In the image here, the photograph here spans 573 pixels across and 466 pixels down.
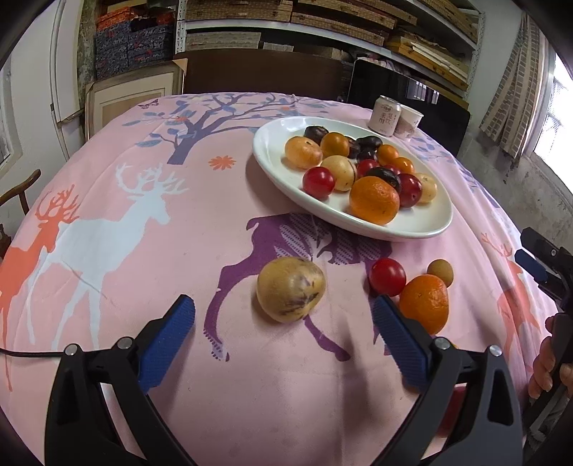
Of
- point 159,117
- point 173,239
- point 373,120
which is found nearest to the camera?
point 173,239

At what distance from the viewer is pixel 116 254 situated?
14.1cm

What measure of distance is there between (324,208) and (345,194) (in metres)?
0.078

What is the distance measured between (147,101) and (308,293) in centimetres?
64.7

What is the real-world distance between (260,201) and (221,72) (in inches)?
41.75

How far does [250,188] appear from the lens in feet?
0.724

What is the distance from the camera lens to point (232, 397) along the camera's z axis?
0.097m

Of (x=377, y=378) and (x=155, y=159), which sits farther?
(x=155, y=159)

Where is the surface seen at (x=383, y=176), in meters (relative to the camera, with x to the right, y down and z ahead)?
(0.099, -0.059, 0.196)

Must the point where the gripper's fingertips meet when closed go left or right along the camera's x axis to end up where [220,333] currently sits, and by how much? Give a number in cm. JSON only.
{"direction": "left", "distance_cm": 3.8}

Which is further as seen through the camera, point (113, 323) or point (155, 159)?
point (155, 159)

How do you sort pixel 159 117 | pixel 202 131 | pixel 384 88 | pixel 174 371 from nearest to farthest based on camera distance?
pixel 174 371, pixel 202 131, pixel 159 117, pixel 384 88

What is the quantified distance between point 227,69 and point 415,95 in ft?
3.430

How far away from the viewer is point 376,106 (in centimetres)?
41.3

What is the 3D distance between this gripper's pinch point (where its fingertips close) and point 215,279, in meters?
0.050

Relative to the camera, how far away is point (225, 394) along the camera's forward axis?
9.7cm

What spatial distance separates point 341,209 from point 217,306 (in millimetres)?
141

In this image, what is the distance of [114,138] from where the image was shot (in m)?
0.268

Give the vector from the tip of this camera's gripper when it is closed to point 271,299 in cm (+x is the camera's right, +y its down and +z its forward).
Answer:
(-0.6, -0.1, -1.6)

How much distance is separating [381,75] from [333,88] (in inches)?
11.37

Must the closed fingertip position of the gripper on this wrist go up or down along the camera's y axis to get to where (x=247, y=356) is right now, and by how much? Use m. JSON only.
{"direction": "down", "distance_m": 0.037}

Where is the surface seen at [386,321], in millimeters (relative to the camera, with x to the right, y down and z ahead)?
(52, 43, 97)

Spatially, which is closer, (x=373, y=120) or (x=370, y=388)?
(x=370, y=388)

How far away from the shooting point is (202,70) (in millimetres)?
826

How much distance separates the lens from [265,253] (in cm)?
17.0

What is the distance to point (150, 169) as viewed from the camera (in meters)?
0.222

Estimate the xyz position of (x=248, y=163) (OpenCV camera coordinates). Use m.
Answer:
(-0.042, -0.087, 0.252)
